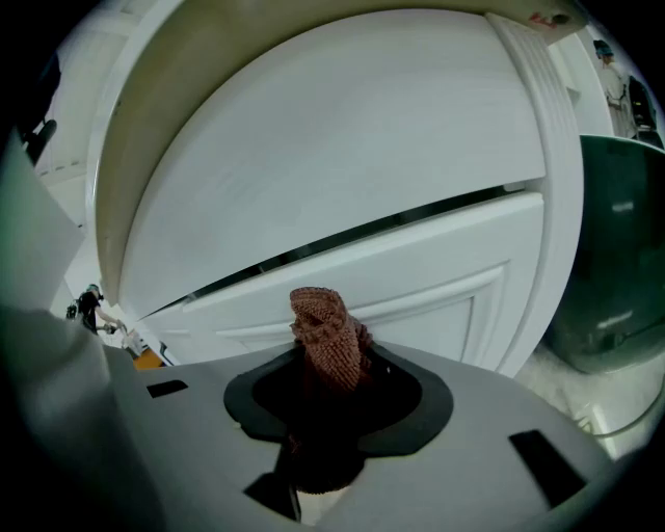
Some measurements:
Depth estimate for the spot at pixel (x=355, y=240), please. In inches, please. about 2.8 inches
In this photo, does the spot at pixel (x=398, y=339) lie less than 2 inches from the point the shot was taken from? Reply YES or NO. NO
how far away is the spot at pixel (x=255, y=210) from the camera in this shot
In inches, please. about 2.6 inches
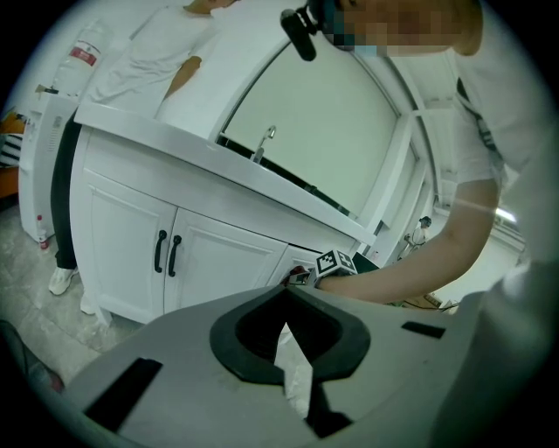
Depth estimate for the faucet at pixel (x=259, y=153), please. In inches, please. about 21.5 inches
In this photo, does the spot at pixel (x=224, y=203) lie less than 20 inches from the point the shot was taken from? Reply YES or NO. YES
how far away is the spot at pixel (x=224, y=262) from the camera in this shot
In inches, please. about 12.4 inches
